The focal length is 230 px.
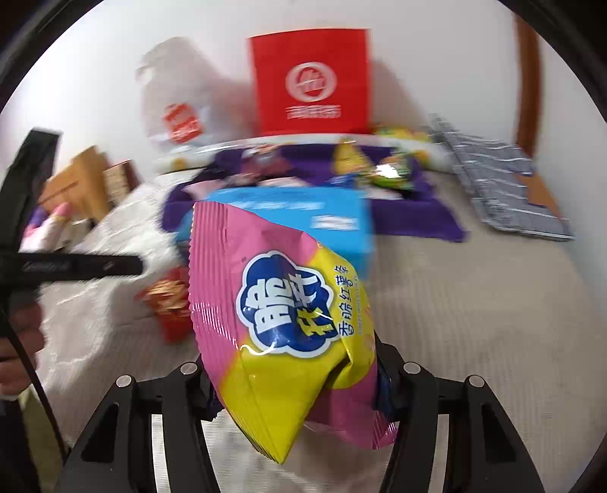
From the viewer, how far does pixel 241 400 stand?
0.195ft

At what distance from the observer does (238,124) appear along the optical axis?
1.400ft

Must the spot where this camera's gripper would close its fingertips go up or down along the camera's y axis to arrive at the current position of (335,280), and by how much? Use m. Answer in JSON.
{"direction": "up", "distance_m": 0.031}

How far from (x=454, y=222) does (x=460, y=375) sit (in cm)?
17.4

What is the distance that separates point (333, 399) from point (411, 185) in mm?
274

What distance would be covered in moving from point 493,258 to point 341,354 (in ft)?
0.836

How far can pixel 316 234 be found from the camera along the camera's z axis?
0.155m

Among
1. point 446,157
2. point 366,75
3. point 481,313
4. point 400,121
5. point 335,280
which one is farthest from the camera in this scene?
point 400,121

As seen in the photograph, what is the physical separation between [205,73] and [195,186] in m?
0.294

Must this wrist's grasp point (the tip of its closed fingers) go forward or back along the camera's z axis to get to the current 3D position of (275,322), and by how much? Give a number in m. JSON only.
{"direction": "back", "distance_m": 0.063}

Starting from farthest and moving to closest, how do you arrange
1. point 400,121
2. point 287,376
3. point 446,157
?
point 400,121 → point 446,157 → point 287,376

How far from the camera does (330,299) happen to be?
77mm

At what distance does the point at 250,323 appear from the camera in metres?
0.067

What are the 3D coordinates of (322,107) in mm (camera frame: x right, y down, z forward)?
(44, -303, 377)

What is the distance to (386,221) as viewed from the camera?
23.3cm

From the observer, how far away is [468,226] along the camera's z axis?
248 millimetres

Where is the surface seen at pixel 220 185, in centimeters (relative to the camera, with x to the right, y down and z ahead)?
(-10.7, -10.6, 29.1)

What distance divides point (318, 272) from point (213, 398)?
58mm

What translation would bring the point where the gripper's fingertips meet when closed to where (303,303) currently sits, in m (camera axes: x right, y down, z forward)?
(0.000, -0.024, -0.054)

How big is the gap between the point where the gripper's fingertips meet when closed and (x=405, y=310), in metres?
0.094

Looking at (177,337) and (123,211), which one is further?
(123,211)

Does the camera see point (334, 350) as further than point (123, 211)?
No

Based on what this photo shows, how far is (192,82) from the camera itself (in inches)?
12.64

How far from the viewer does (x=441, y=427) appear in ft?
0.336

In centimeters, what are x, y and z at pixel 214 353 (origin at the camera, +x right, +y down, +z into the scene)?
(-2.7, 2.8, 6.7)

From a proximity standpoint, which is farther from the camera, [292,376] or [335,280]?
[335,280]
